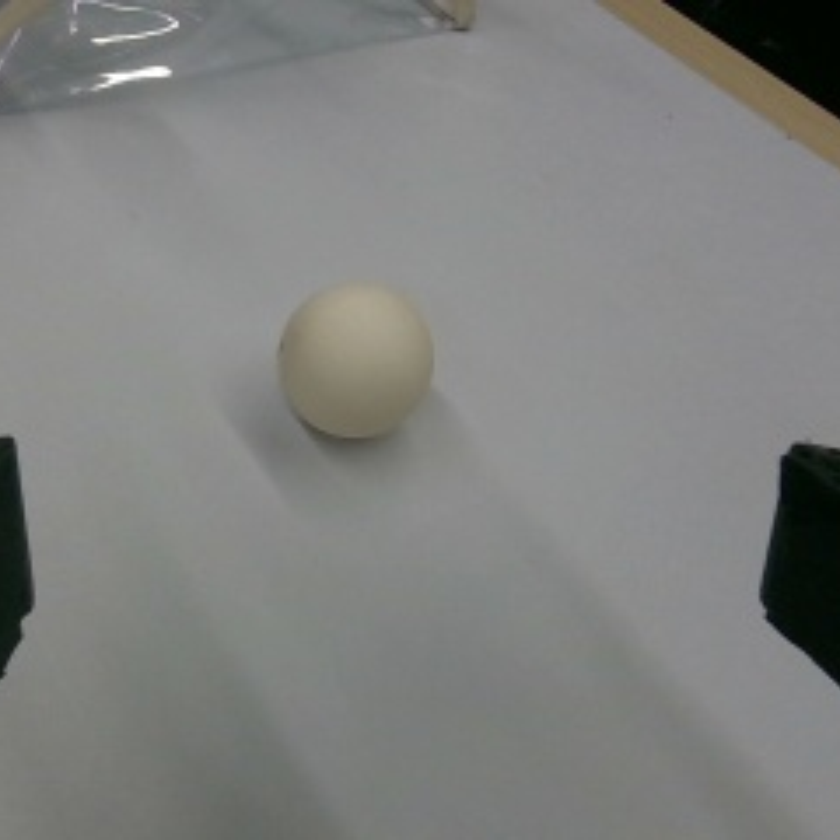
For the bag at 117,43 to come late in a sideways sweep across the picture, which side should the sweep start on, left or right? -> Right.
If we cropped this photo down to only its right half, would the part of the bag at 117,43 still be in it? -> No.
